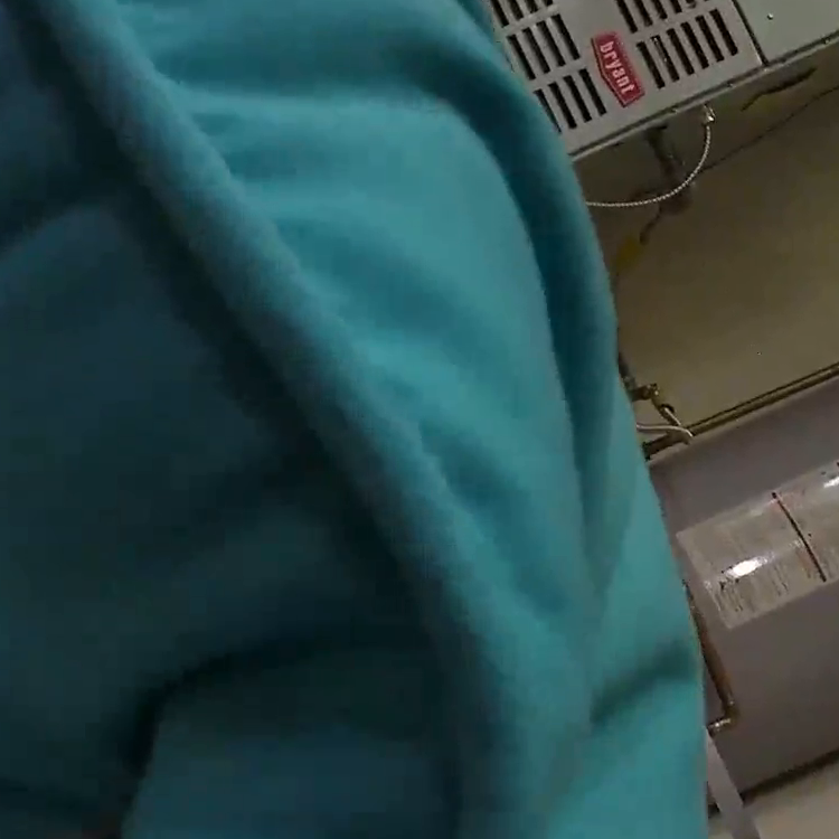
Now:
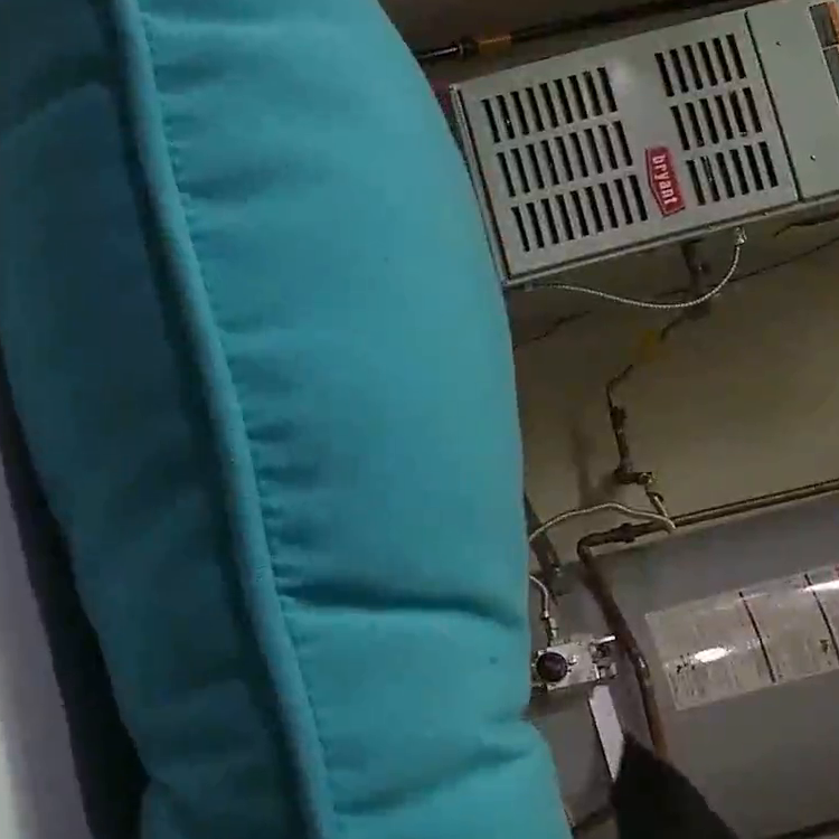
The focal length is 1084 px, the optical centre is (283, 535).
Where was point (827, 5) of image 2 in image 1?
out of view
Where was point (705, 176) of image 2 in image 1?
[659, 56]
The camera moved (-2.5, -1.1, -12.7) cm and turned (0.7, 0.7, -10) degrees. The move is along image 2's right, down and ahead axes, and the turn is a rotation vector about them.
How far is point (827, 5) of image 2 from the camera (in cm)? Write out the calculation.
Match in image 1: out of view, so can't triangulate
Estimated depth ≈ 170.7 cm
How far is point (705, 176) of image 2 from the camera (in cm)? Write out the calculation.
Match in image 1: (659, 56)
Lens distortion: too large to triangulate
Estimated depth ≈ 174.3 cm
